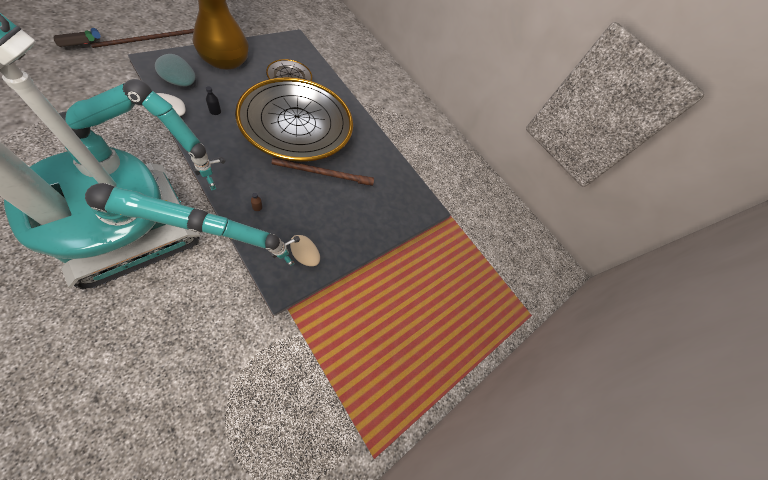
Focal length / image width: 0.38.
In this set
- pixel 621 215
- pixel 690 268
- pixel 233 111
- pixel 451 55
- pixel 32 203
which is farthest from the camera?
pixel 451 55

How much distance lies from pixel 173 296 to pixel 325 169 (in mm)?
1099

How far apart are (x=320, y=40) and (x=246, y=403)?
2843mm

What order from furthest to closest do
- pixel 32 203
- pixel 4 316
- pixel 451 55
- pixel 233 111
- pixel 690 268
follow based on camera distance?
pixel 451 55 > pixel 233 111 > pixel 4 316 > pixel 690 268 > pixel 32 203

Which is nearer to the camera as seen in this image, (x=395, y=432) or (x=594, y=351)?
(x=594, y=351)

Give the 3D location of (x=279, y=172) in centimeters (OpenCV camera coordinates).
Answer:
(-66.2, -42.7, 198.6)

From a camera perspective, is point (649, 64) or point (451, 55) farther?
point (451, 55)

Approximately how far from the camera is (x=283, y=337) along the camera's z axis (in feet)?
5.250

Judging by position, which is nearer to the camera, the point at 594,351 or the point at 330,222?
the point at 594,351

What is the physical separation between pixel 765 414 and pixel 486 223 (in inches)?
69.66

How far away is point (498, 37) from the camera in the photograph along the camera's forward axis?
2055 millimetres

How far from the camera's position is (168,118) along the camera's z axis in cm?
129.2

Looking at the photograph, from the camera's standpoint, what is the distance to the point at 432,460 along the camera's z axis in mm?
1239

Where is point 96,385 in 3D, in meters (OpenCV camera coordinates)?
(-1.229, 0.622, 1.341)

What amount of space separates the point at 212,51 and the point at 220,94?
27.6cm

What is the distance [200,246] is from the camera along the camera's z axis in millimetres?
1710

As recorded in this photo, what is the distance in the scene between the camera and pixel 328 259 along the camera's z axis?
1797 millimetres

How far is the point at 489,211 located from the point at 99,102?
220.7 centimetres

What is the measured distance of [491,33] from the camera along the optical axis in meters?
2.081

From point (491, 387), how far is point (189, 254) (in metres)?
1.705

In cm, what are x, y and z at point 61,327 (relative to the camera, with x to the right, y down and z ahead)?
(-144.3, 39.2, 140.3)

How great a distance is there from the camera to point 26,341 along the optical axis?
1.353m

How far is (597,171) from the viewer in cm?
186.5
